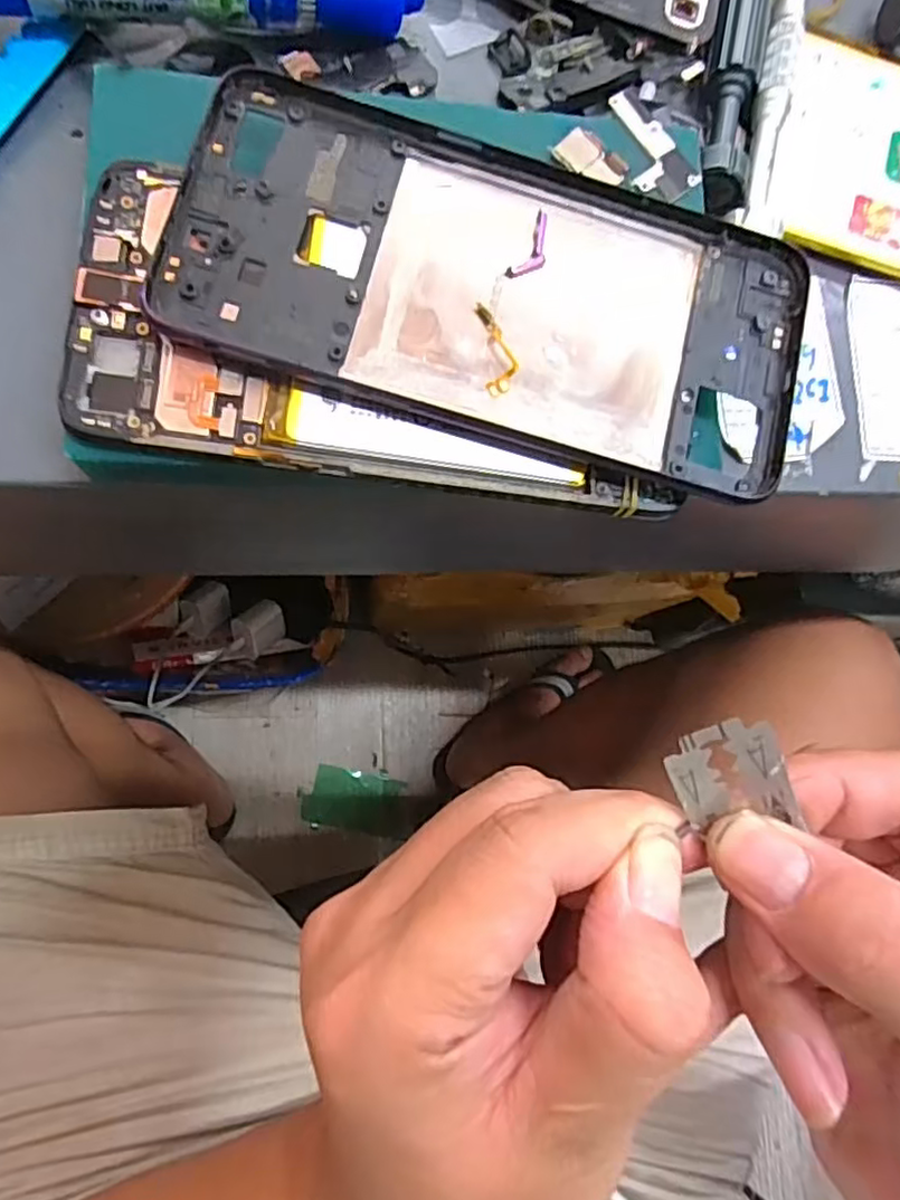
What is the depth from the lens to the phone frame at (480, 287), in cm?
17.3
